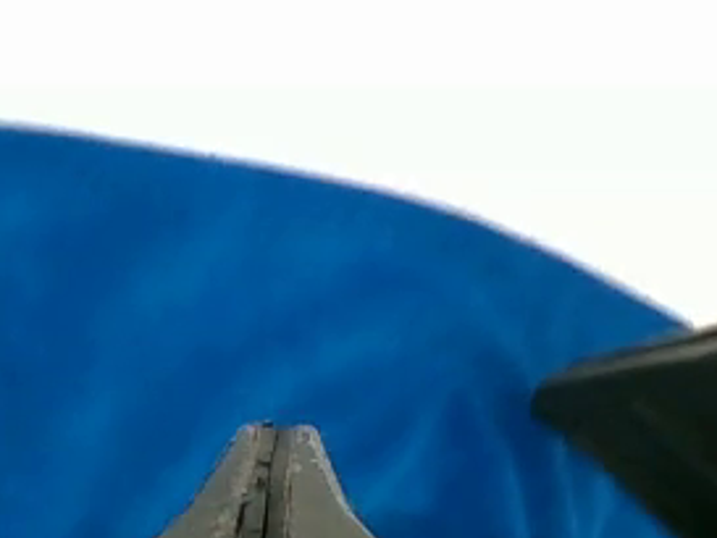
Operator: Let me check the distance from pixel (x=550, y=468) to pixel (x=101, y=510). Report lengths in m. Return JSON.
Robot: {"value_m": 0.161}
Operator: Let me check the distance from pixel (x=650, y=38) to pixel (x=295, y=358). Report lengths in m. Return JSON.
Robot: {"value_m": 0.210}
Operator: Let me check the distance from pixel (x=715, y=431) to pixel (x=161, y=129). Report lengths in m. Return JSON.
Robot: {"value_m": 0.171}
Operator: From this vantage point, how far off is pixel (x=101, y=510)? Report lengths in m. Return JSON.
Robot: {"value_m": 0.270}
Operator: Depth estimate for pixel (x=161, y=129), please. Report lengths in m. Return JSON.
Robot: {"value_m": 0.291}
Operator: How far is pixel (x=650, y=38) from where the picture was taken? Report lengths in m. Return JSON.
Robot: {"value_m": 0.413}
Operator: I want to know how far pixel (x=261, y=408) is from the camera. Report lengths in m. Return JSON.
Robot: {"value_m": 0.298}
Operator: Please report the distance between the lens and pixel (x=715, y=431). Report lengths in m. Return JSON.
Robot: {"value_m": 0.266}
